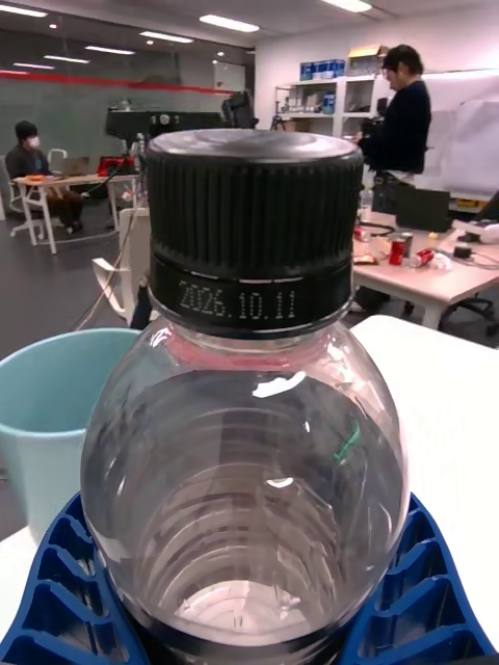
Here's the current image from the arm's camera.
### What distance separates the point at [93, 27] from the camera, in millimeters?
around 5891 millimeters

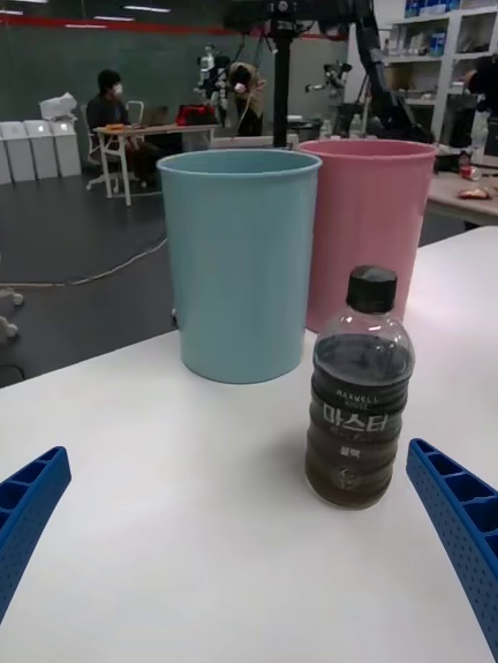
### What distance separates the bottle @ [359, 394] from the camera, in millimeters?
around 297 millimeters

